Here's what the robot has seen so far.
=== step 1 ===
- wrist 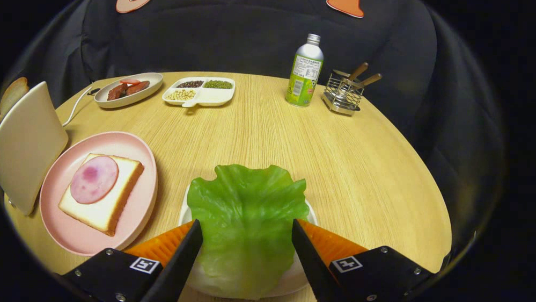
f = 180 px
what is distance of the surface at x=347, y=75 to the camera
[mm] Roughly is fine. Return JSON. {"estimate_mm": 442}
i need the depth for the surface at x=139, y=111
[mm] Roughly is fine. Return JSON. {"estimate_mm": 291}
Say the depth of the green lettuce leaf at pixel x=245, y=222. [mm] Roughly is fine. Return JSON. {"estimate_mm": 144}
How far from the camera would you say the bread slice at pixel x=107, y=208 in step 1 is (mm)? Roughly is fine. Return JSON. {"estimate_mm": 113}
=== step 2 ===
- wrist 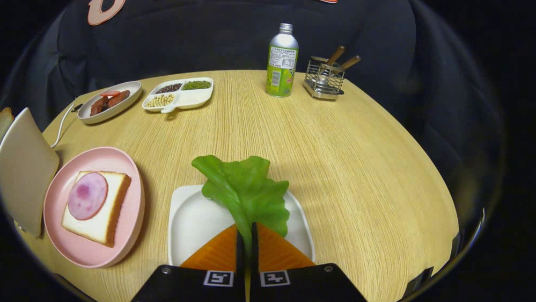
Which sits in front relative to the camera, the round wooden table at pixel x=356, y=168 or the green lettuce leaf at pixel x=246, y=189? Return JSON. {"estimate": "green lettuce leaf"}
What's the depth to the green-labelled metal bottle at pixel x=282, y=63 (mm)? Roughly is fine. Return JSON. {"estimate_mm": 338}
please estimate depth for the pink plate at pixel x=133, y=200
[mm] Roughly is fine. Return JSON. {"estimate_mm": 156}
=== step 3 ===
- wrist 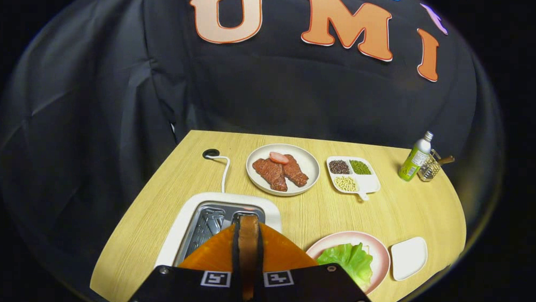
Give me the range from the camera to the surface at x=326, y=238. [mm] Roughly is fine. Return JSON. {"estimate_mm": 294}
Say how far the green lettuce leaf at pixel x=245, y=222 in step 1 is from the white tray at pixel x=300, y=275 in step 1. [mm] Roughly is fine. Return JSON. {"estimate_mm": 85}
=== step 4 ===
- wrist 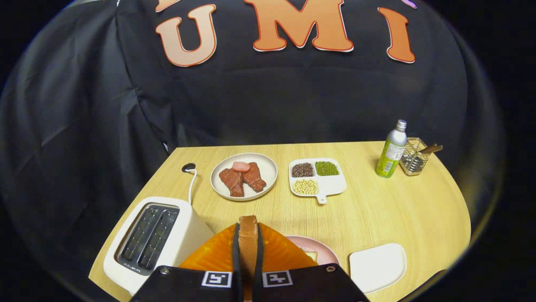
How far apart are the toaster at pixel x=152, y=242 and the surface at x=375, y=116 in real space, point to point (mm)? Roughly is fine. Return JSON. {"estimate_mm": 833}
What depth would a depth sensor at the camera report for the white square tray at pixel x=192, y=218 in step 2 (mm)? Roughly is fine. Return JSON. {"estimate_mm": 161}
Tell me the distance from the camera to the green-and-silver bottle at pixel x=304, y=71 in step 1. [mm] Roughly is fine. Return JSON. {"estimate_mm": 349}
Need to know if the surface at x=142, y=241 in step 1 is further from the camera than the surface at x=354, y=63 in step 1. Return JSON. {"estimate": false}
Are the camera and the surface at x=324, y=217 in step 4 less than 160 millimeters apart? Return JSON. {"estimate": false}
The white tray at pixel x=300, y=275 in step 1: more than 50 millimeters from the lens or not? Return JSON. {"estimate": true}
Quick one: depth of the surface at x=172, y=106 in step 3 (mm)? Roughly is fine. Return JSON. {"estimate_mm": 712}
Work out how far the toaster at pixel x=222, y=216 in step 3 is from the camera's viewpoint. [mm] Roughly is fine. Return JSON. {"estimate_mm": 187}
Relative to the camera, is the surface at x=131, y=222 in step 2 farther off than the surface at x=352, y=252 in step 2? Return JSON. {"estimate": false}
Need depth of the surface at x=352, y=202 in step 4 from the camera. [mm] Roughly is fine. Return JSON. {"estimate_mm": 405}
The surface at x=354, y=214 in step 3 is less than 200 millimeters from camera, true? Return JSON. {"estimate": false}
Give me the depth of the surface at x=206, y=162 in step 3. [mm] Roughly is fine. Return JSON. {"estimate_mm": 478}
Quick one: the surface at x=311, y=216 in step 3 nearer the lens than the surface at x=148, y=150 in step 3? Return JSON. {"estimate": true}
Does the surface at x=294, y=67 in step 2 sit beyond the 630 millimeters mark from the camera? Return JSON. {"estimate": false}
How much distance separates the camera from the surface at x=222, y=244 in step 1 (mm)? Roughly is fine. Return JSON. {"estimate_mm": 126}
